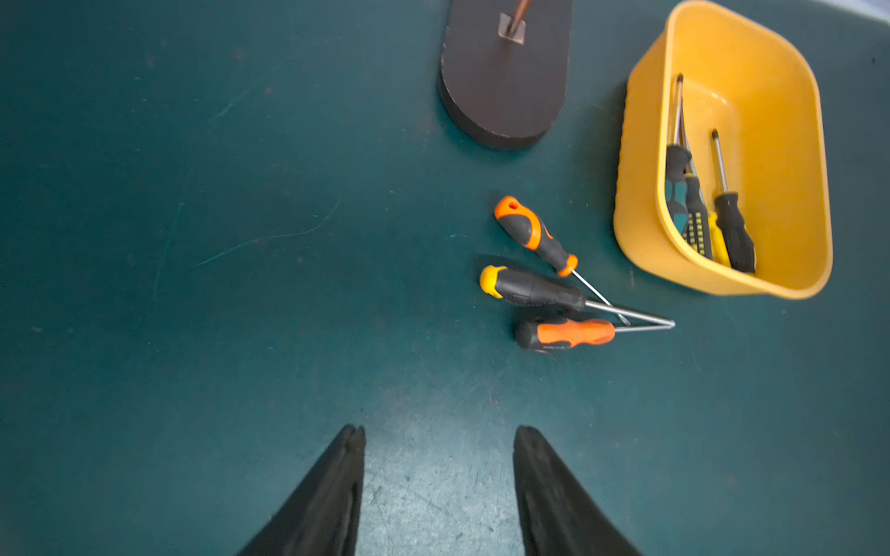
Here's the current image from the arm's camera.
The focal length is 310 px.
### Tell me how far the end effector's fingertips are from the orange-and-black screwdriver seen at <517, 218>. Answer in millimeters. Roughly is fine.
The orange-and-black screwdriver seen at <517, 218> is 187 millimetres away.

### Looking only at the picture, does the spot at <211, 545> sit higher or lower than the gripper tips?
In the picture, the spot at <211, 545> appears lower than the gripper tips.

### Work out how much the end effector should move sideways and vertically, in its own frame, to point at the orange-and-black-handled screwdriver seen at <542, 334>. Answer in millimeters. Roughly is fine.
To center the orange-and-black-handled screwdriver seen at <542, 334> on the tool axis, the gripper moves 74 millimetres right and 54 millimetres down.

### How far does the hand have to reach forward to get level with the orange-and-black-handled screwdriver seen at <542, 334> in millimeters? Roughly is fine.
Approximately 122 millimetres.

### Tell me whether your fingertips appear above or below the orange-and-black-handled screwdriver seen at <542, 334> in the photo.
The fingertips appear below the orange-and-black-handled screwdriver seen at <542, 334> in the photo.

